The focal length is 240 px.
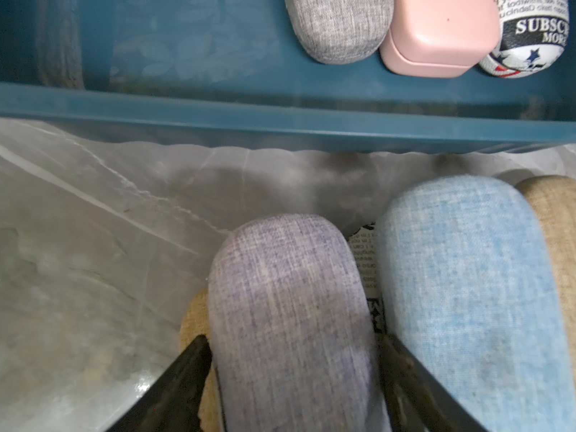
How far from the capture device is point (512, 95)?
7.02 inches

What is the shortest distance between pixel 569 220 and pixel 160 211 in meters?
0.197

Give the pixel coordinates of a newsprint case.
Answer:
[363, 261]

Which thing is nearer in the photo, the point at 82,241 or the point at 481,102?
the point at 82,241

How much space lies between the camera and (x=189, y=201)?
14.1cm

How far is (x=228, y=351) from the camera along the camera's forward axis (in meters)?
0.077

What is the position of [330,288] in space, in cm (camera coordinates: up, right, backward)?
(-2.3, 1.4, -8.2)

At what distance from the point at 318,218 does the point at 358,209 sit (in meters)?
0.075

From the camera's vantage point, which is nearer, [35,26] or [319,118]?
[319,118]

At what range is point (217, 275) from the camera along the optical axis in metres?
0.083

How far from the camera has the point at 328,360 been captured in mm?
77

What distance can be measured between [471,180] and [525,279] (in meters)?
0.038

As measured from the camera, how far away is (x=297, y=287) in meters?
0.080

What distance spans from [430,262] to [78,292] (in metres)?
0.166

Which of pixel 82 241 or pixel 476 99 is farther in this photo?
pixel 476 99

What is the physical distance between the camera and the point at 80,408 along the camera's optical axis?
0.125 m

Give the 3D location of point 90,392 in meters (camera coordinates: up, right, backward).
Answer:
(-0.084, -0.100, -0.126)

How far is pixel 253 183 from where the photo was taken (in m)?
0.147

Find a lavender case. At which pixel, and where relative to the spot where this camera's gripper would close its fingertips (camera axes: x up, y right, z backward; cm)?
(286,298), offset (2.4, -0.3, 1.7)
